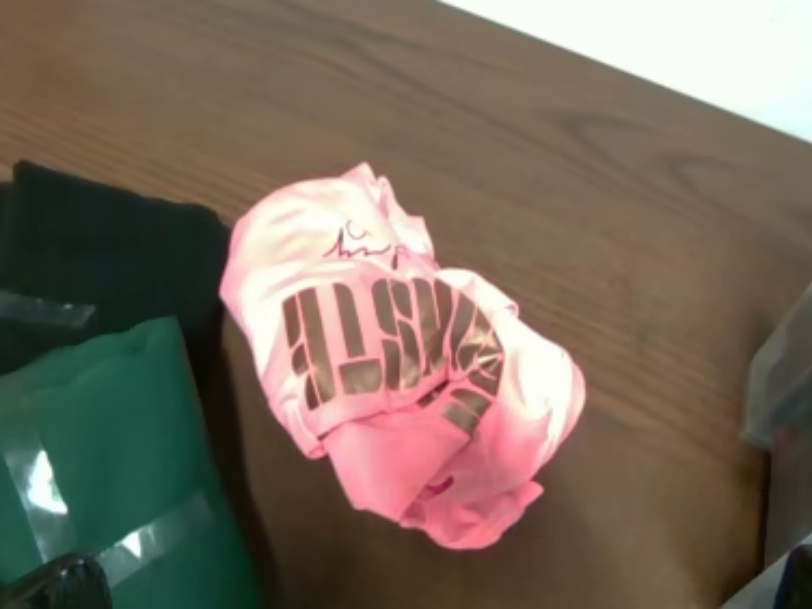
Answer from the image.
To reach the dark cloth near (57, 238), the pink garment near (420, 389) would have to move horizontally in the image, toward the left.
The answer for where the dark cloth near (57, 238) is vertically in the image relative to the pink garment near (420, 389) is up.
